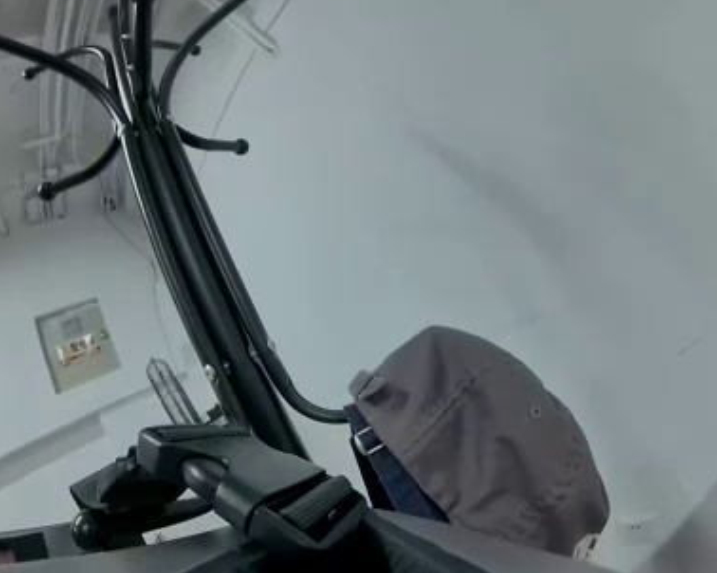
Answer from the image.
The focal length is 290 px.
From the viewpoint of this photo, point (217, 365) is 0.179 m away.
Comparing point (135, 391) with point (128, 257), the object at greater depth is point (128, 257).
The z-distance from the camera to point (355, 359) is 0.913 m.
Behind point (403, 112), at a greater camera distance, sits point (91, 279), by 1.013 m.
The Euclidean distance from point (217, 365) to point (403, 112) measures 0.727 m.
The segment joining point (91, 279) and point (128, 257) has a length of 0.342 m.
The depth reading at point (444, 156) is 0.650 m.
